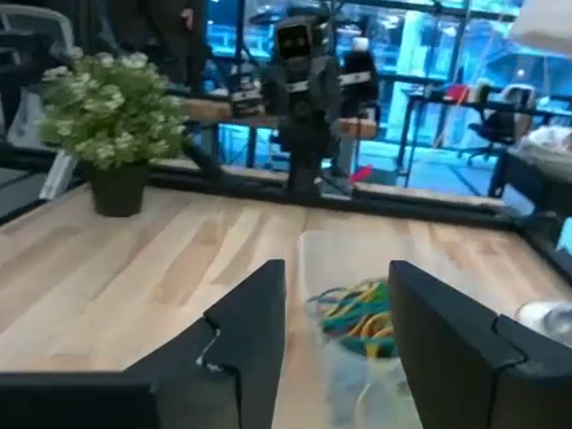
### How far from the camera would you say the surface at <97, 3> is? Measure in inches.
26.1 in.

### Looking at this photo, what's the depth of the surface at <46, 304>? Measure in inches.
16.2 in.

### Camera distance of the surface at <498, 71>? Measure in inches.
167.9 in.

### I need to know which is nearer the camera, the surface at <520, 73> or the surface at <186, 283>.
The surface at <186, 283>.

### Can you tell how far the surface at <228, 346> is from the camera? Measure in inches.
2.5 in.

